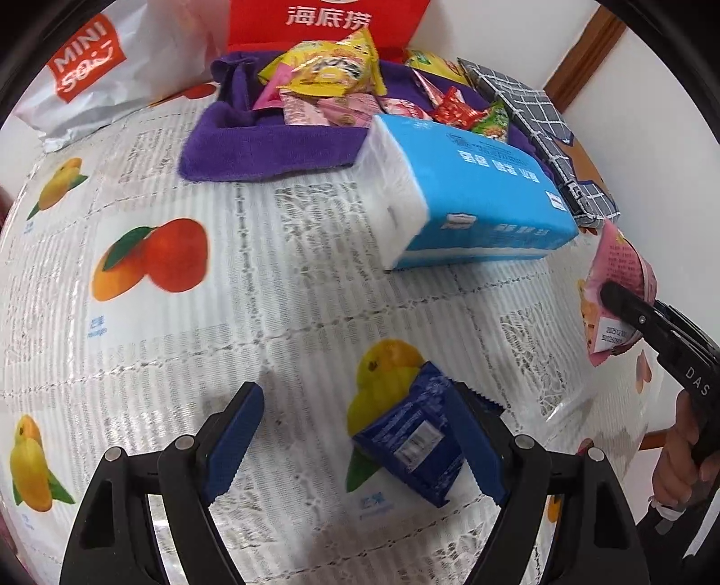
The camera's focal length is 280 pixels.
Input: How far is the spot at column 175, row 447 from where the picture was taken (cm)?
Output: The spot at column 175, row 447 sits about 6.3 cm away.
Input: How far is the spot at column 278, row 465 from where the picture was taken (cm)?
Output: The spot at column 278, row 465 sits about 10.7 cm away.
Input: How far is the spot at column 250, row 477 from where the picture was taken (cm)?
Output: The spot at column 250, row 477 sits about 10.2 cm away.
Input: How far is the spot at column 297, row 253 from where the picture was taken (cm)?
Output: The spot at column 297, row 253 sits about 15.1 cm away.
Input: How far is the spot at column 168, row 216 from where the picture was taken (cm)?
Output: The spot at column 168, row 216 sits about 13.9 cm away.
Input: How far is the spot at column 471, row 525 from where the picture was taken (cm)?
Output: The spot at column 471, row 525 sits about 11.2 cm away.
